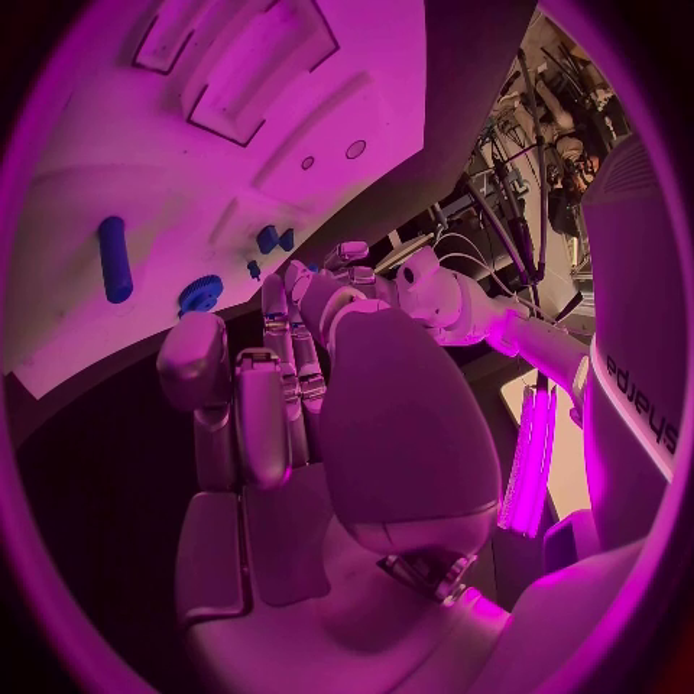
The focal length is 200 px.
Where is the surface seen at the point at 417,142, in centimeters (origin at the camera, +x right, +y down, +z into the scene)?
(9.9, -21.7, 19.2)

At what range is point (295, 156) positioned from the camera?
0.419 ft

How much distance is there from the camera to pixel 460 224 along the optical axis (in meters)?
1.242

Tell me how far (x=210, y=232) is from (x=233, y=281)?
127mm

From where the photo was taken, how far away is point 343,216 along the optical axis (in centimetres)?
30.9

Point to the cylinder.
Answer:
(116, 258)

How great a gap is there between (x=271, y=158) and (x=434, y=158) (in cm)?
29.0

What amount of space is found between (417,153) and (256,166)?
0.237 meters

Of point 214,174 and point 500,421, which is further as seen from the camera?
point 500,421

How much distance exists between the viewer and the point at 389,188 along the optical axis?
29.7cm

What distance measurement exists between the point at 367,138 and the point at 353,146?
0.056ft

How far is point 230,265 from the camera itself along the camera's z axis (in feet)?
0.722

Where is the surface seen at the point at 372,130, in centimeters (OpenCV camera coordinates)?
(2.9, -16.5, 14.0)

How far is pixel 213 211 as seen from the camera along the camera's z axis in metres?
0.128

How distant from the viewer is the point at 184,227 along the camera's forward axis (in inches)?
4.66

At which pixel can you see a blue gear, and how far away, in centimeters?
(200, 294), 20.2 centimeters

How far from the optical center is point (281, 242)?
0.234m

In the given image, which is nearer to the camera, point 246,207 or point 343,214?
point 246,207

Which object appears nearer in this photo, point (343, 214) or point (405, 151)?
point (405, 151)
